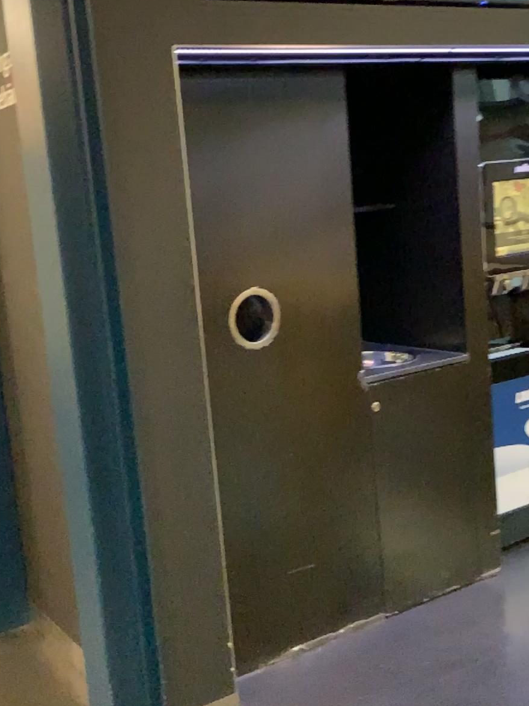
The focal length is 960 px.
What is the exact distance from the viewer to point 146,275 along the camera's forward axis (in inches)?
96.2

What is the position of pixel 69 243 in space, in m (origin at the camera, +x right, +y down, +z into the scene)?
(-0.48, -0.27, 2.31)

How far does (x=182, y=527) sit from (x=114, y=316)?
0.62m

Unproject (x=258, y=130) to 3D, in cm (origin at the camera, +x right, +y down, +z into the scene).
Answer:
(-2, -67, 288)

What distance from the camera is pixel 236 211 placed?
286cm

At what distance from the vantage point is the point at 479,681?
2.84 meters

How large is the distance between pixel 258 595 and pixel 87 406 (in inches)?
38.9

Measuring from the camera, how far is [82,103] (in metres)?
2.29

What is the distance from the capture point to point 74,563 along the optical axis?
8.33ft

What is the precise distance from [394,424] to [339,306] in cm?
49

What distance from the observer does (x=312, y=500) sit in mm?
3127

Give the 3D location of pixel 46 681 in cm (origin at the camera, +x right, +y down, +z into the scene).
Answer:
(-69, 104, 302)

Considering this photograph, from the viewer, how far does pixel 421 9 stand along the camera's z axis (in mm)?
2924

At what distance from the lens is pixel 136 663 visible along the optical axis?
254 cm

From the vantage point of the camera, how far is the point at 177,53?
248 cm
